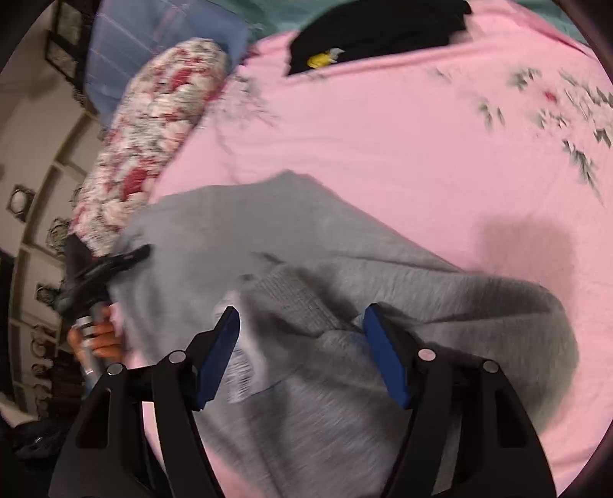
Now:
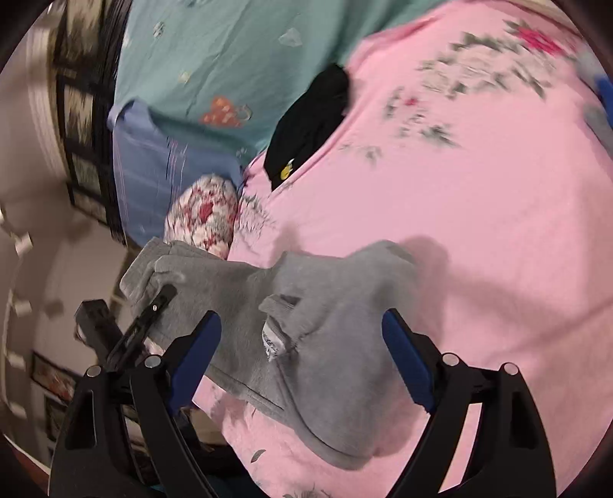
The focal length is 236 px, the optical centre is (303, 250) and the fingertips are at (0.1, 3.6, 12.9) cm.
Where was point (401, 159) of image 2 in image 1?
[533, 151]
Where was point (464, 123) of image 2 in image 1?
[606, 178]
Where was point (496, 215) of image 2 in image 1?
out of view
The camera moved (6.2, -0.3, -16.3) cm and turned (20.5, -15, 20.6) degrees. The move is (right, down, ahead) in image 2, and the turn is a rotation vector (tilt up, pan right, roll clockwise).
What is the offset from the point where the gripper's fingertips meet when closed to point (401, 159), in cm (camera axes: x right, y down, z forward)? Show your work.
Match in image 1: (533, 151)
Lens distortion: too large to triangulate
Depth by eye ≈ 25.4 cm
Right of the camera ≈ 11.9 cm
Down from the camera ≈ -11.0 cm
Offset = (right, down, depth) - fingertips = (11.9, -11.0, 25.4) - (0.1, 3.6, 12.9) = (11.8, -14.6, 12.5) cm
Is that point where the fingertips would close? no
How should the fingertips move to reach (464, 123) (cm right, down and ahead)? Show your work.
Match in image 1: (606, 178)
Lens distortion: too large to triangulate
Depth by eye ≈ 18.3 cm
Right of the camera ≈ 17.6 cm
Down from the camera ≈ -13.8 cm
Offset = (right, down, depth) - fingertips = (17.6, -13.8, 18.3) - (0.1, 3.6, 12.9) = (17.5, -17.4, 5.4) cm
Is that point where the fingertips would close? no
